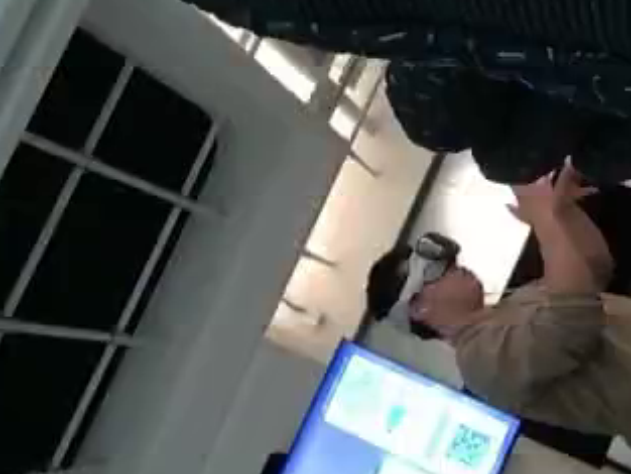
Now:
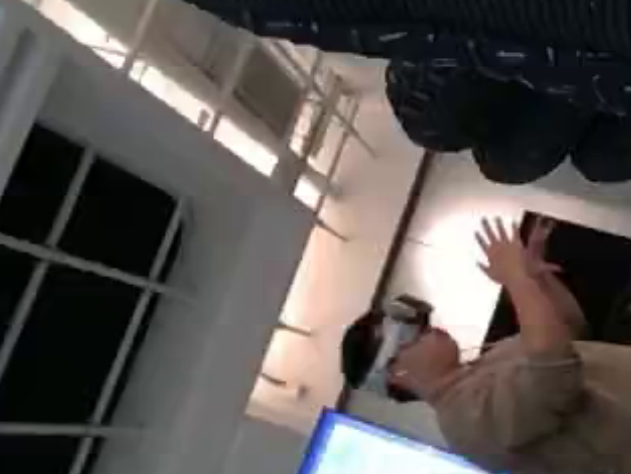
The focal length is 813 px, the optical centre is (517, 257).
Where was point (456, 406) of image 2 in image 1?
[476, 343]
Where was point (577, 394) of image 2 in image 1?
[596, 340]
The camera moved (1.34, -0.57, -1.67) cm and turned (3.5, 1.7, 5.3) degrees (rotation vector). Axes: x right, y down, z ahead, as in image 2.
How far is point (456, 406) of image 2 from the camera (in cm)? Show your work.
In image 1: (476, 343)
Lens distortion: small
Corrected for the turn = (476, 343) rotated by (-3.5, -1.7, -5.3) degrees = (462, 398)
Shift in y = 398 - 406 = -8 px, too small to triangulate
Estimated depth ≈ 144.0 cm
